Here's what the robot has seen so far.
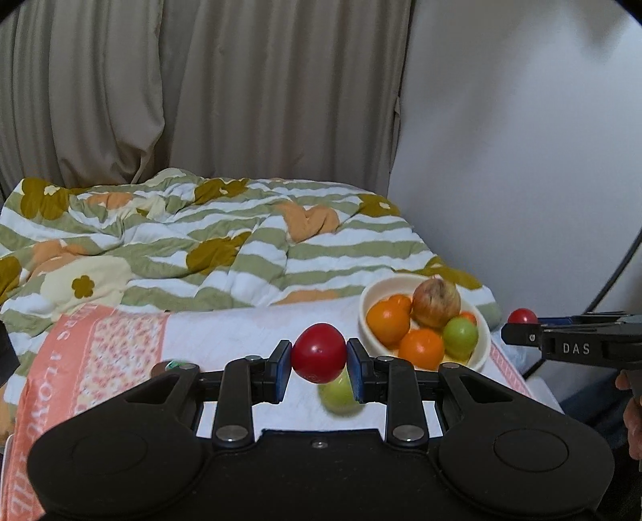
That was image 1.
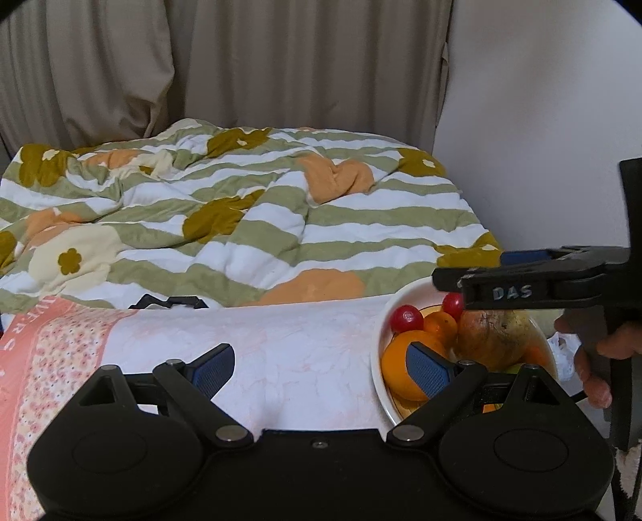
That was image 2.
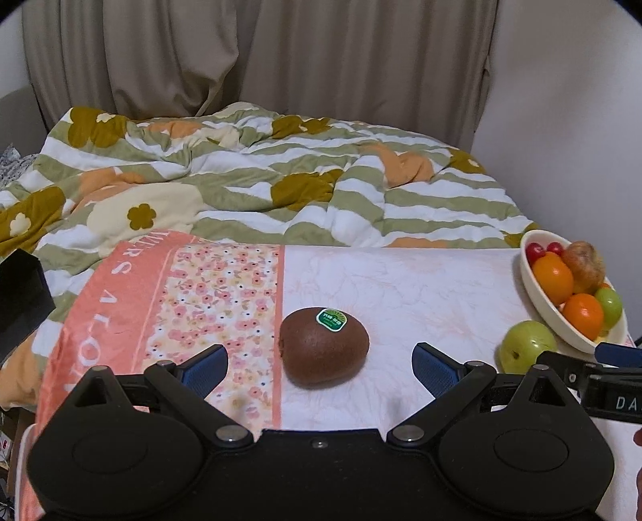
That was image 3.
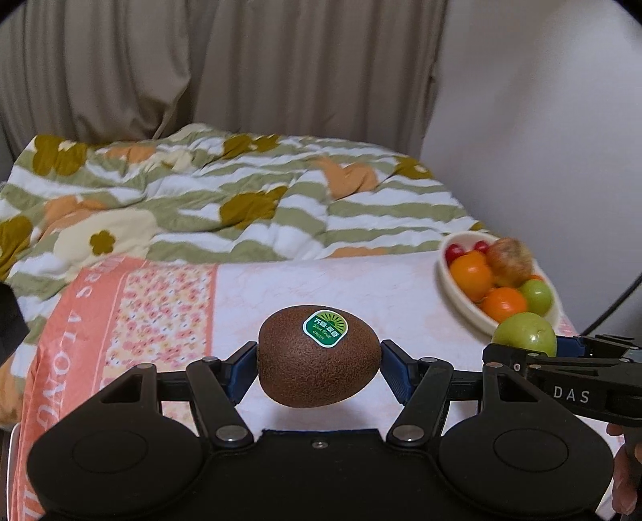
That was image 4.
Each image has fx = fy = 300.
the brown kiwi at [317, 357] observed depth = 4.9 inches
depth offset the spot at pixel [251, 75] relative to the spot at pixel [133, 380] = 38.5 inches
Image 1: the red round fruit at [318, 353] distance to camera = 5.5 inches
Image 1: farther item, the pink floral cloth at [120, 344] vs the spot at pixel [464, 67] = the spot at pixel [464, 67]
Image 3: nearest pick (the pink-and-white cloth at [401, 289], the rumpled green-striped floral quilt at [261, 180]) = the pink-and-white cloth
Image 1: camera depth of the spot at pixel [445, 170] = 41.0 inches
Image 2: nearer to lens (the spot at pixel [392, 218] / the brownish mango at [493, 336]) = the brownish mango at [493, 336]
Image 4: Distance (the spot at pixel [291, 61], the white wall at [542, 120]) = 40.0 inches
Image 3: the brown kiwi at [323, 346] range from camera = 7.3 inches
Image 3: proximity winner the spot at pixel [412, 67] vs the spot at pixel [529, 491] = the spot at pixel [529, 491]
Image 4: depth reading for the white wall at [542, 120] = 25.5 inches
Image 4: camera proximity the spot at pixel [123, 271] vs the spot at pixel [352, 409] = the spot at pixel [352, 409]
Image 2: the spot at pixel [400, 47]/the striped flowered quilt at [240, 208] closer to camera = the striped flowered quilt at [240, 208]
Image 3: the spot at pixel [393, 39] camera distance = 37.1 inches
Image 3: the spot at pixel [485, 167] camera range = 44.7 inches
